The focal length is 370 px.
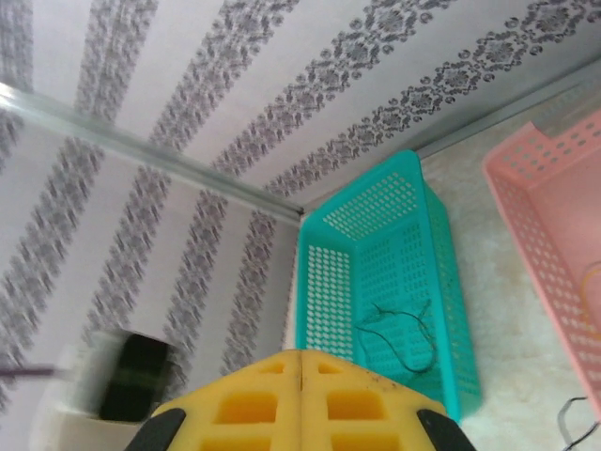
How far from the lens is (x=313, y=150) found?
709 millimetres

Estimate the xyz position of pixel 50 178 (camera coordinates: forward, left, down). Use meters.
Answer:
(0.660, 0.452, -0.091)

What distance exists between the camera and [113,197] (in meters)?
0.715

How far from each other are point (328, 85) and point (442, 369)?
0.413 meters

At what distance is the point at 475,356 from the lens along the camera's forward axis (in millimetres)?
433

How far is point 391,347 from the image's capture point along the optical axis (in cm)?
51.7

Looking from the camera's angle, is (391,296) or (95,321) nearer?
(391,296)

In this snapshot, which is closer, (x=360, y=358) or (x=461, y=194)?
(x=461, y=194)

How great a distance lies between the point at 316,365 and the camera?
0.081 m

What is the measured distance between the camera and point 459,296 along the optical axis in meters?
0.459

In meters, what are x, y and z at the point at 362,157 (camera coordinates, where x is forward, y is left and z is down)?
(0.707, -0.119, -0.138)

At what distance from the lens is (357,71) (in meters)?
0.520

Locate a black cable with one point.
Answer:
(399, 333)

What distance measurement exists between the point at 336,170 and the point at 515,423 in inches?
20.53

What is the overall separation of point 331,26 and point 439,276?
329 mm

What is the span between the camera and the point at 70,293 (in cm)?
63.8

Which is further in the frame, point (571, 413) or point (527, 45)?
point (527, 45)

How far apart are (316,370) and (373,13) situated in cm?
46.5
